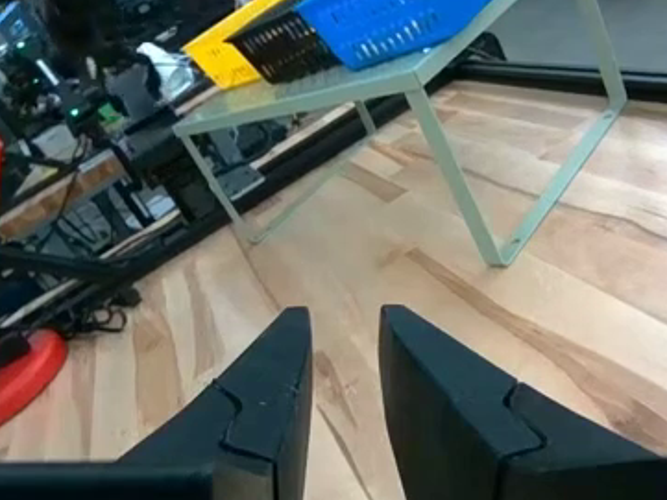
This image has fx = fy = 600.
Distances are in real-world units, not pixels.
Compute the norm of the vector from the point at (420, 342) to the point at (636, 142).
approx. 51.0 centimeters
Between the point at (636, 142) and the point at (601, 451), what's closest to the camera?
the point at (601, 451)
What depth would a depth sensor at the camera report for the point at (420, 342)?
approx. 9.0 centimeters
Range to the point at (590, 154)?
approx. 54.1 centimeters
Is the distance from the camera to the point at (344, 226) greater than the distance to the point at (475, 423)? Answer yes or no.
yes
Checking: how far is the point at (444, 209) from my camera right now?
approx. 57.7 centimeters
